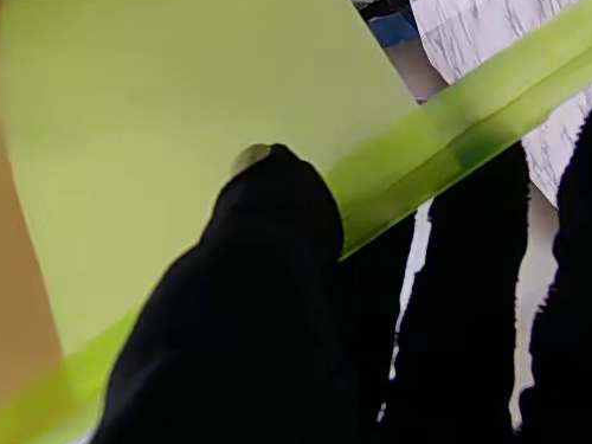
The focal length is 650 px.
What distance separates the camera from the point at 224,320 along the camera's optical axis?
7.8 centimetres

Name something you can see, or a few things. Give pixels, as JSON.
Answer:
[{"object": "green slide bar", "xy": [546, 66]}]

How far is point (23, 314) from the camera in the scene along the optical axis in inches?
6.90

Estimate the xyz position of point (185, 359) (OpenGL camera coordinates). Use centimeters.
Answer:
(-1.2, -1.5, -7.6)

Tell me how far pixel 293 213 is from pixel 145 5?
123mm

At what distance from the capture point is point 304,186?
0.341 feet

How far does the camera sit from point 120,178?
0.580 ft

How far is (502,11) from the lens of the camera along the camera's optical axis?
53.3 cm

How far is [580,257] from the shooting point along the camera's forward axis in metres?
0.113

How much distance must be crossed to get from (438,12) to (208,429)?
0.767 metres

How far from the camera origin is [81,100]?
19.1 centimetres

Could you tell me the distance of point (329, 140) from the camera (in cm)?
15.9

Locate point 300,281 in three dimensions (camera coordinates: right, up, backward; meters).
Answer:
(0.001, -0.007, -0.083)

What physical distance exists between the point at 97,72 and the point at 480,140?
11.6cm
